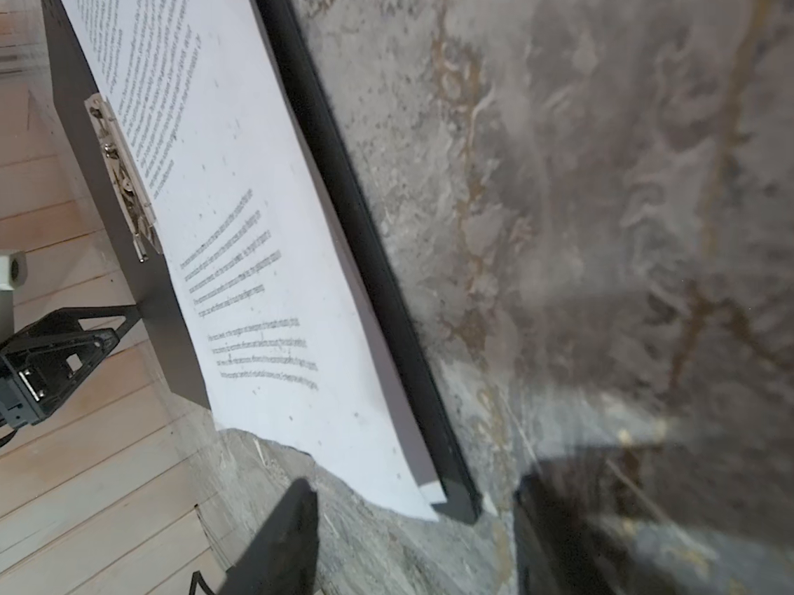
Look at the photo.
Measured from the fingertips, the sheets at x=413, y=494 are 30 millimeters away.
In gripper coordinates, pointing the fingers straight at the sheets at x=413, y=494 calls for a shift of 1 millimeter to the right and 23 millimeters down.
